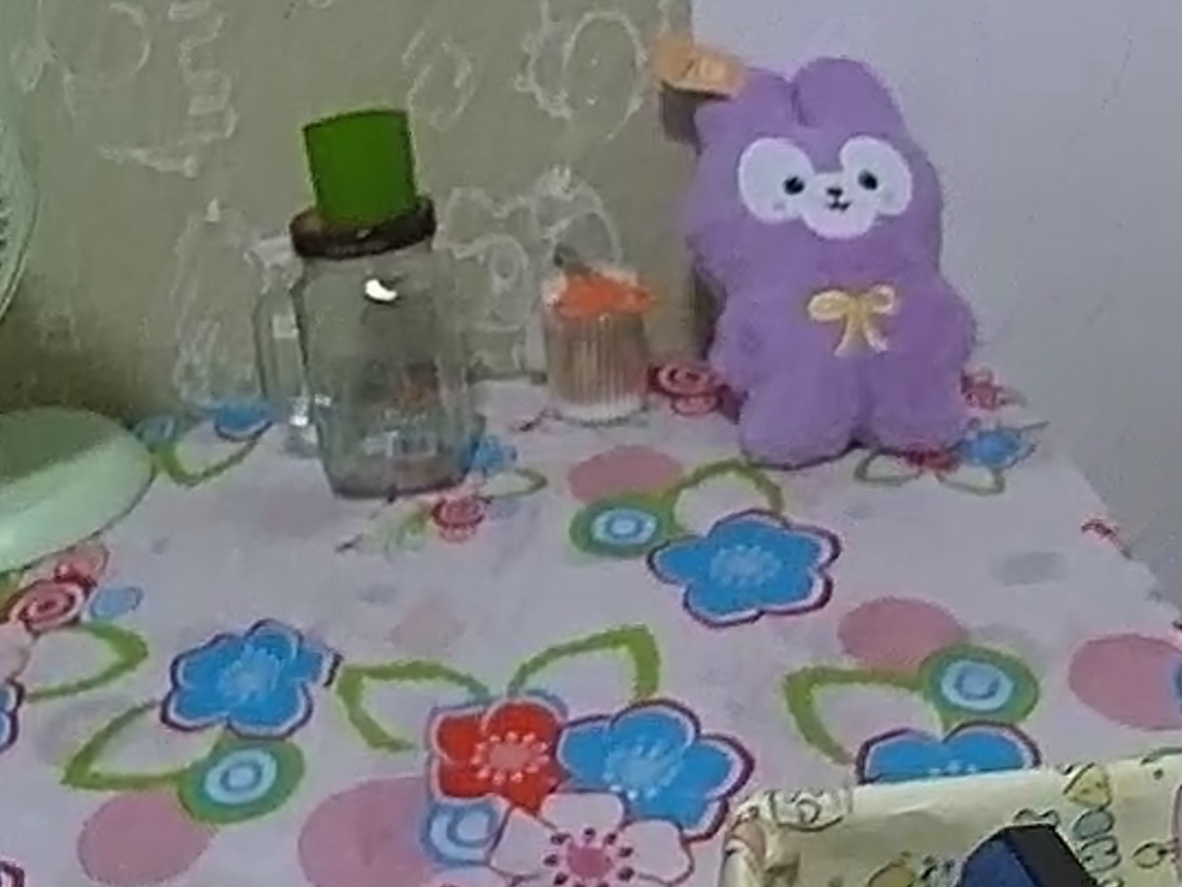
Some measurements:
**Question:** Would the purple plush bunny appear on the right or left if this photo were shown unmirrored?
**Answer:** right

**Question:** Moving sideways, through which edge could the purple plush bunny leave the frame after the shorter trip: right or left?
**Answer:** right

